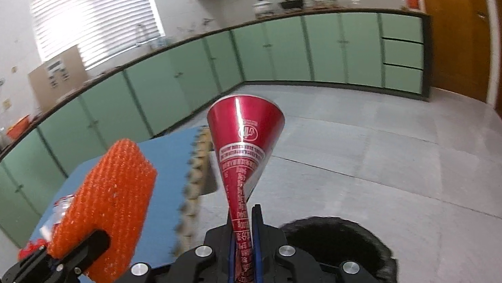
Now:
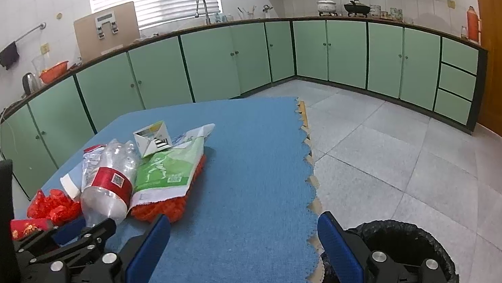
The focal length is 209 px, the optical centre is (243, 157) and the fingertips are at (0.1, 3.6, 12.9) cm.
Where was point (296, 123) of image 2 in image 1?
[188, 156]
